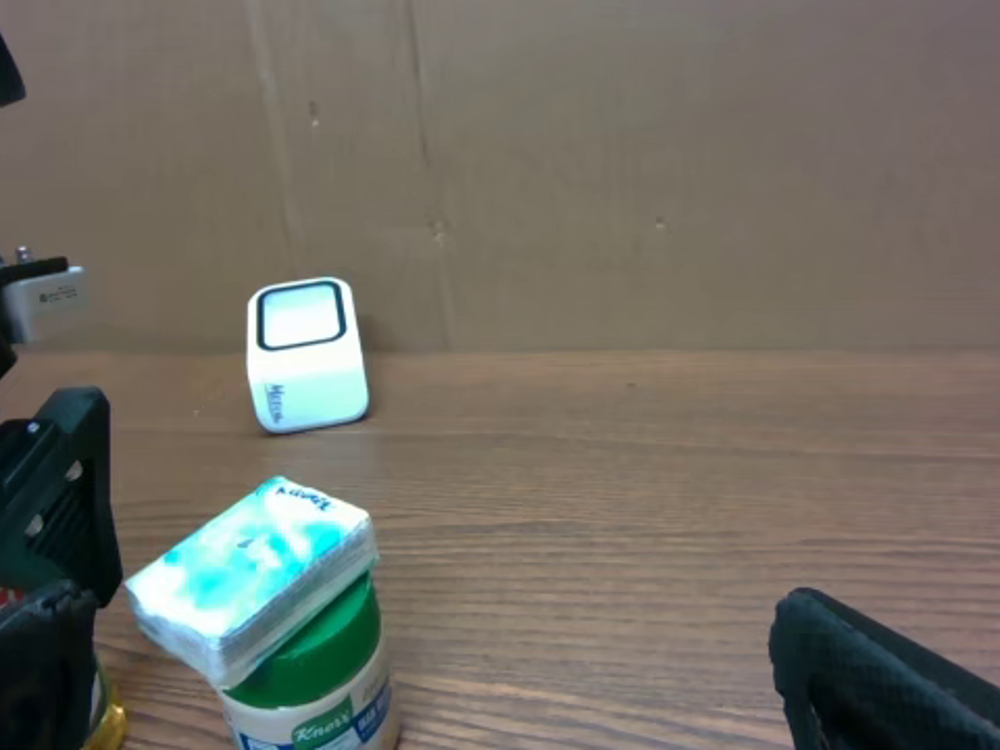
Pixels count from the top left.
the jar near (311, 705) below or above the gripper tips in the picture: Below.
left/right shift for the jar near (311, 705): Left 4.9 cm.
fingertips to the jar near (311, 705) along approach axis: 9.2 cm.
